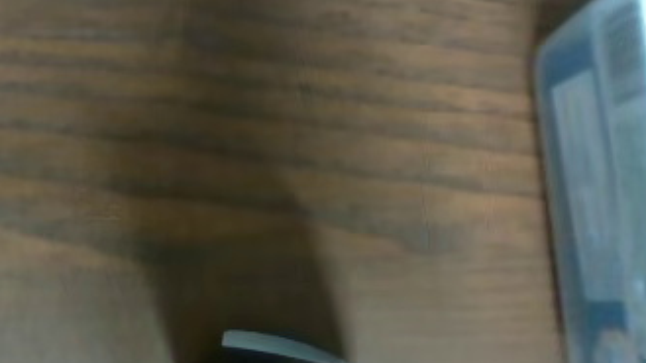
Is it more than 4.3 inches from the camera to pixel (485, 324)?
Yes.
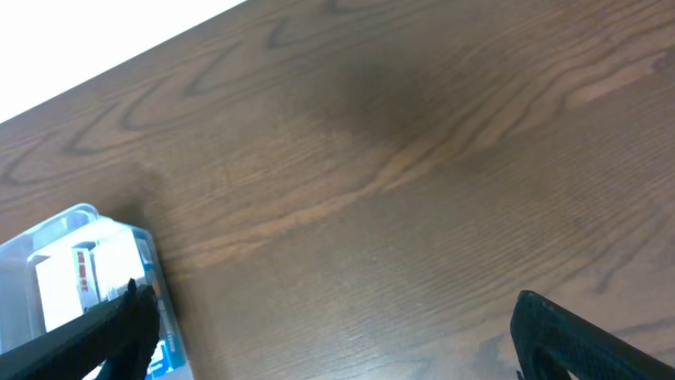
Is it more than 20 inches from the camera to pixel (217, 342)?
No.
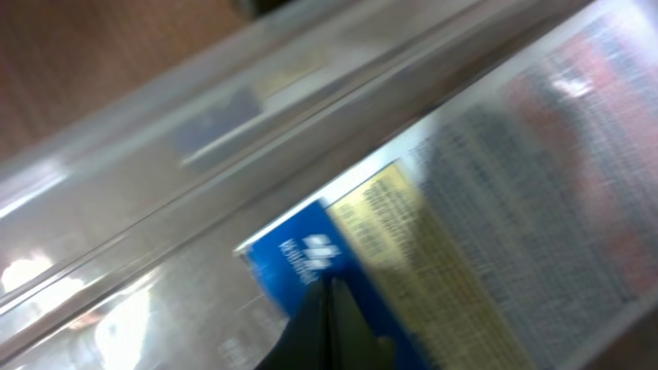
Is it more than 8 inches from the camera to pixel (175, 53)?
No.
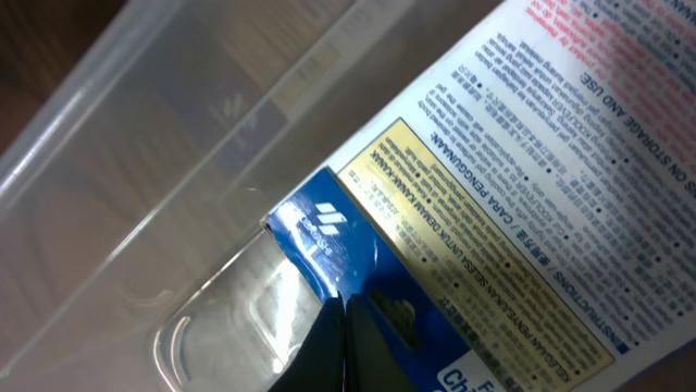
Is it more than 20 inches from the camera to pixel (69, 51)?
No.
